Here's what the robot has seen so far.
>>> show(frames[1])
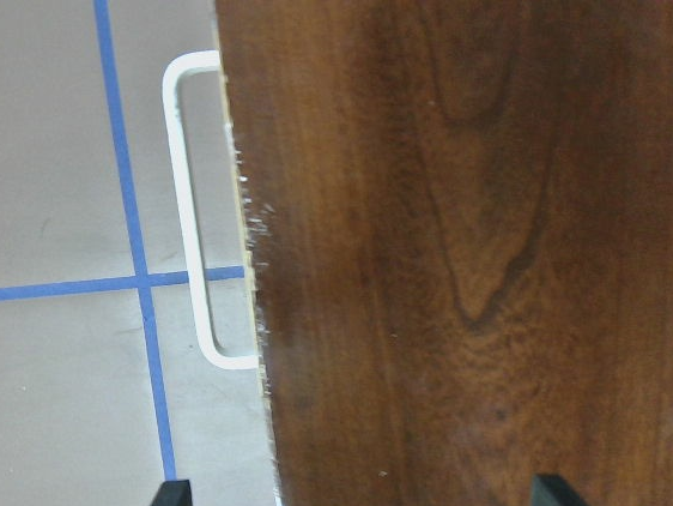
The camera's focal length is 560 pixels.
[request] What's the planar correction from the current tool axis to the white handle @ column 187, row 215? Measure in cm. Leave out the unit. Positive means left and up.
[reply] +11.7, +8.4
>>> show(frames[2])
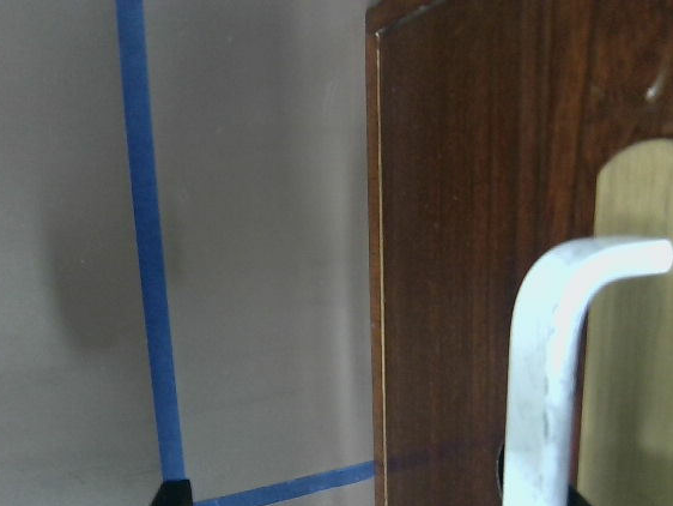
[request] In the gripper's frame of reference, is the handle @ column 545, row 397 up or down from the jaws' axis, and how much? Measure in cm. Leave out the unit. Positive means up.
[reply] +3.9
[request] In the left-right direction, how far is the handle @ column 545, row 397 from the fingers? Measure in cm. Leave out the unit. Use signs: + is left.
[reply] -3.7
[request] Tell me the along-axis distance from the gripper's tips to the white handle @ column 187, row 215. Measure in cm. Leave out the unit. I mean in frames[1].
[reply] 29.5
